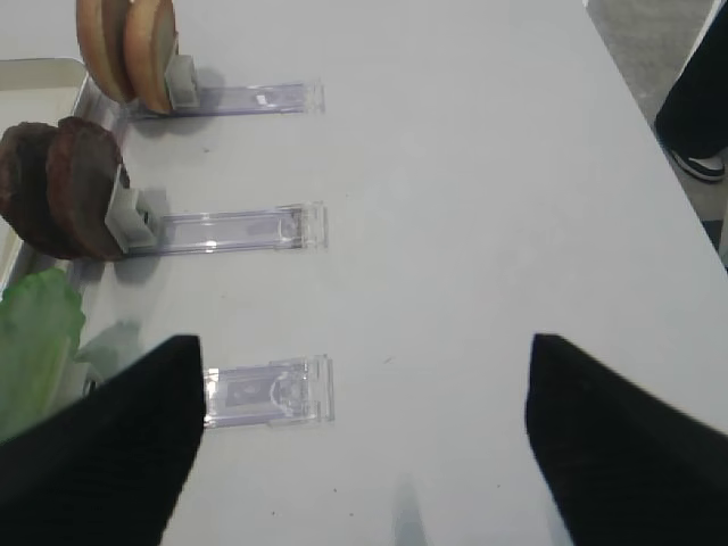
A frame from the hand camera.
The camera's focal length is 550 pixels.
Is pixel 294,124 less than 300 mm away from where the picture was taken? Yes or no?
No.

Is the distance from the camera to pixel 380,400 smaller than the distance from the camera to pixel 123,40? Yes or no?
Yes.

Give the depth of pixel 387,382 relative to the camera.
That's 316 mm.

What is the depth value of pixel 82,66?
Estimated at 449 mm.

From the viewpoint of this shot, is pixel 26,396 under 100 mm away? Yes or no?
No.

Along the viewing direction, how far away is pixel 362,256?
Estimated at 369 mm.

